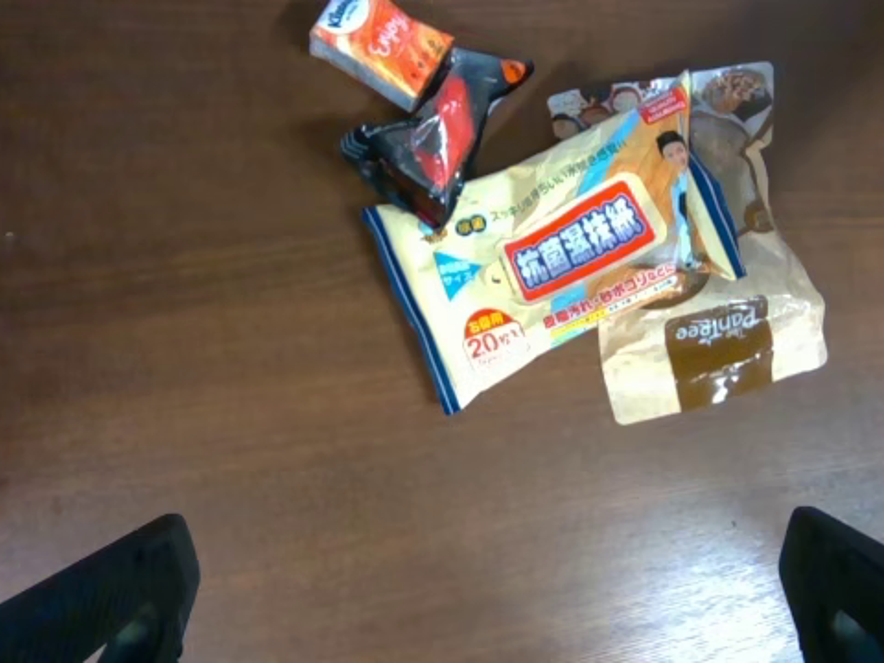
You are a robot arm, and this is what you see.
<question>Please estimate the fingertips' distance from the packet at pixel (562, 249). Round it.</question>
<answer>My estimate: 0.28 m.</answer>
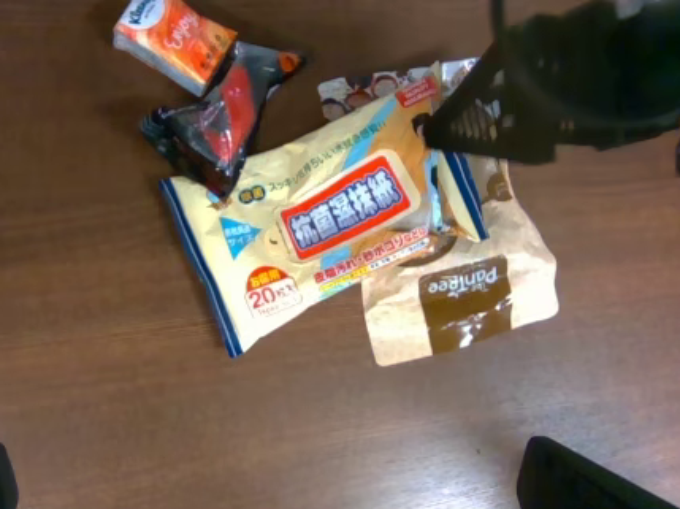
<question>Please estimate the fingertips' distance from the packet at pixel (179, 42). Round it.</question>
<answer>My estimate: 0.34 m.</answer>
